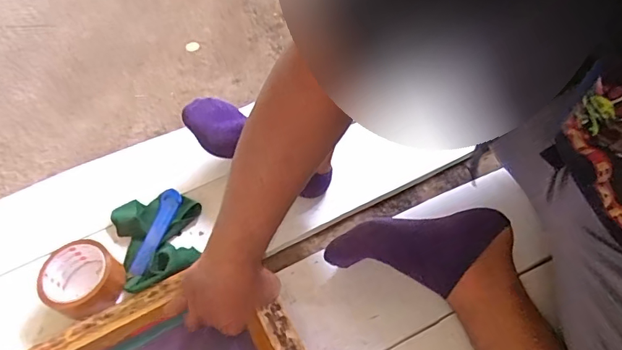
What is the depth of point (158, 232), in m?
0.662
